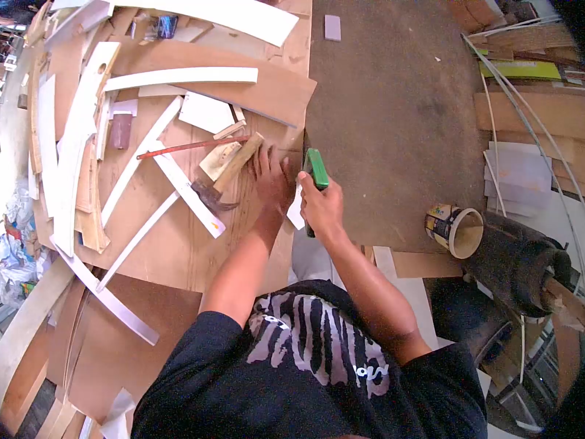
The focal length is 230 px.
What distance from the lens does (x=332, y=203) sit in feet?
1.24

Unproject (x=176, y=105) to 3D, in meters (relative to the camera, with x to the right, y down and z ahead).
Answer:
(-0.299, -0.298, 0.474)

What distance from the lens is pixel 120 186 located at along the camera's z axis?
512mm

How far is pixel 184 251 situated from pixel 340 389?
53.1 centimetres

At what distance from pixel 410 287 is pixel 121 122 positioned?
1.72m

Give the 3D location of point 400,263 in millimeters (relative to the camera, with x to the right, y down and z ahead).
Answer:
(730, 300, 1377)

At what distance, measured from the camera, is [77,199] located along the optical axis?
1.495 ft

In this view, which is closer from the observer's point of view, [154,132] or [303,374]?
[303,374]

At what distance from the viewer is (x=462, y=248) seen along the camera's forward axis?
43.71 inches

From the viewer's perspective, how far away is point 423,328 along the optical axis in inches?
45.26

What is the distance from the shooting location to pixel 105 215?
526mm

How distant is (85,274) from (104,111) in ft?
1.94

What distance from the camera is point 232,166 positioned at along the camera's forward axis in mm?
519

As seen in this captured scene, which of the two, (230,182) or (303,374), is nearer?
(303,374)

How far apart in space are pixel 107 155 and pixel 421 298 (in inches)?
69.66

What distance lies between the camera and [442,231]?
121.3 cm

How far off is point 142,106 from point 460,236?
1.64 metres

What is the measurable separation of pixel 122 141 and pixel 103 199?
0.719ft

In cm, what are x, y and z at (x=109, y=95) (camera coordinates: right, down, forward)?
(-54.1, -37.1, 42.3)

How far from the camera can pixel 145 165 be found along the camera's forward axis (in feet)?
1.67
